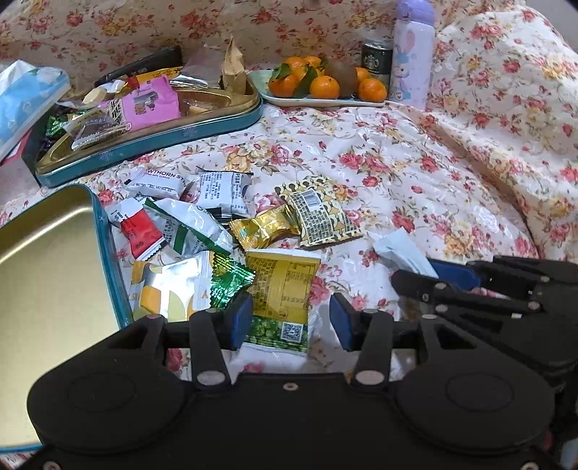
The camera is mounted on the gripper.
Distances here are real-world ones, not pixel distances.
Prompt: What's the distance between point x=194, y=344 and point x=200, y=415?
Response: 0.030 m

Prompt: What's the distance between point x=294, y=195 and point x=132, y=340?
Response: 0.175 m

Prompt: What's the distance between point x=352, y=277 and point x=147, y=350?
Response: 0.159 m

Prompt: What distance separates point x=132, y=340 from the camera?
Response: 0.075 m

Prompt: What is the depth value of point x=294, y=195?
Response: 0.224 m

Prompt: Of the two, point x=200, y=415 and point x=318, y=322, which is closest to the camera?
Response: point x=200, y=415

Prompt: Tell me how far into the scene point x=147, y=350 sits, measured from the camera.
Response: 0.067 m

